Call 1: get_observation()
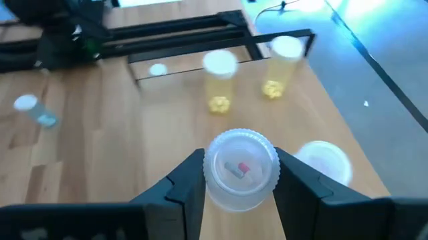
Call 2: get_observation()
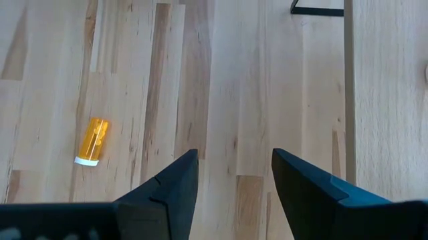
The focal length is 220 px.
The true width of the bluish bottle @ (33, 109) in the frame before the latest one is three centimetres.
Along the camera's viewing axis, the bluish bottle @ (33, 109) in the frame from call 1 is thirty-three centimetres out.
